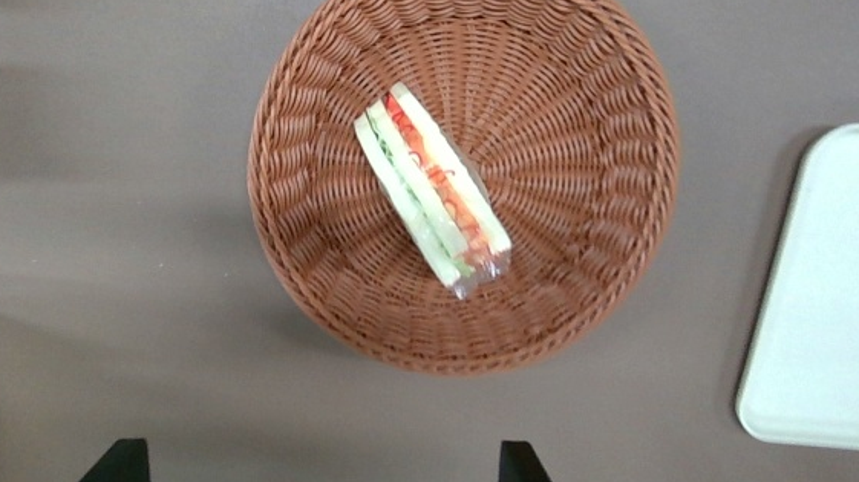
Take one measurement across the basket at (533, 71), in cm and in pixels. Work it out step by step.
Real span: about 28.8 cm
Opposite edges: (285, 53), (644, 268)
Span in pixels = sqrt((644 - 285)^2 + (268 - 53)^2) = 418 px
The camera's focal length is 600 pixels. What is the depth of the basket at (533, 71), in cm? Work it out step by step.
Depth = focal length * real span / span in pixels = 600 * 28.8 / 418 = 41.3 cm
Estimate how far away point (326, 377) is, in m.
0.51
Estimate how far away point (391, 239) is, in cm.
46.2
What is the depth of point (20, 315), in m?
0.49
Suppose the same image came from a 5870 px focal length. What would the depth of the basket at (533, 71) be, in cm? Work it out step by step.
Depth = focal length * real span / span in pixels = 5870 * 28.8 / 418 = 404.4 cm
